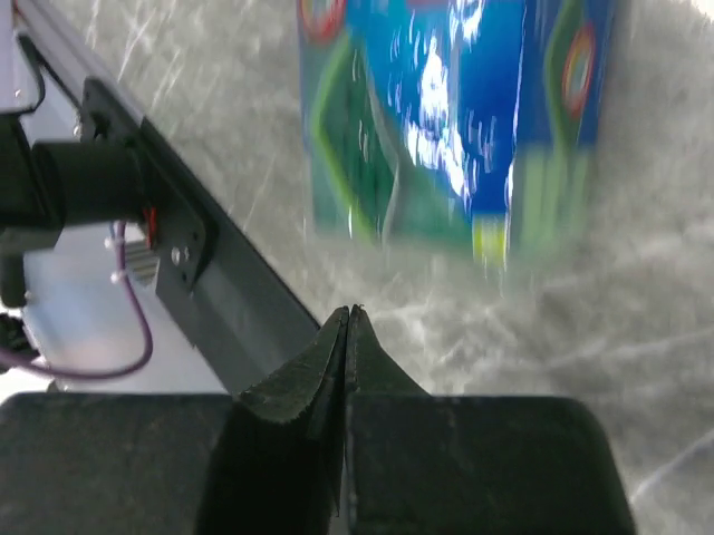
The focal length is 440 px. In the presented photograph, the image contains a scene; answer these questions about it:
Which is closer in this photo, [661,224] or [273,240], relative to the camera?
[661,224]

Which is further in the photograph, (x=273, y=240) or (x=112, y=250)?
(x=112, y=250)

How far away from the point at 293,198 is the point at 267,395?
0.178 metres

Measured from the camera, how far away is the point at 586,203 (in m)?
0.147

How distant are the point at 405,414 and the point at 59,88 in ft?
1.736

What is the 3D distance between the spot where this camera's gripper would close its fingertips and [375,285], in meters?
0.069

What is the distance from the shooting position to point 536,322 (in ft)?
0.552

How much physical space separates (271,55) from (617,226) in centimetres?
18.5

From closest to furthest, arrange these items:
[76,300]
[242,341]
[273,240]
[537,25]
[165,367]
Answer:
[537,25]
[273,240]
[242,341]
[165,367]
[76,300]

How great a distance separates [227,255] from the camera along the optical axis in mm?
295

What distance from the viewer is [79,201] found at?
0.293m

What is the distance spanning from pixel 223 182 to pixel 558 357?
22.1 centimetres

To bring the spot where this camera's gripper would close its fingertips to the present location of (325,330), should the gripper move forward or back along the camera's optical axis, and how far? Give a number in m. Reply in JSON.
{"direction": "back", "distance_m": 0.030}

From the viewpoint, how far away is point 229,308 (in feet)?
1.000

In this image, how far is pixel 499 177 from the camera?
0.325ft

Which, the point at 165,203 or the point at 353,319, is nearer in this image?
the point at 353,319

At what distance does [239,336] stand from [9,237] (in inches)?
5.85

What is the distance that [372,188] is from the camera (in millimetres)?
122

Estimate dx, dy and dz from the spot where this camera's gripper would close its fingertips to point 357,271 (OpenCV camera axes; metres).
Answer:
(0.001, -0.015, 0.074)

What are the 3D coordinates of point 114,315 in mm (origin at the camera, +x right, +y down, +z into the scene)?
(-271, 54, 468)

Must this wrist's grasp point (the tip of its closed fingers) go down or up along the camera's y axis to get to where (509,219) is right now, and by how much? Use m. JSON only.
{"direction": "up", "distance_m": 0.029}

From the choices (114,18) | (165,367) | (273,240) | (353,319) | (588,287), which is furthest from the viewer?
(165,367)

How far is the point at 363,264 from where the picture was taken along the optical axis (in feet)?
0.722

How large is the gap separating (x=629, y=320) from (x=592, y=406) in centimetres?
3.7

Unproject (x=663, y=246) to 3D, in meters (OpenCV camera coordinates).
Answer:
(0.093, -0.006, 0.136)

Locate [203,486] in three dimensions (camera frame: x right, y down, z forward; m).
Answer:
(-0.011, 0.015, 0.030)

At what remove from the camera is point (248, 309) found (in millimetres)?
291
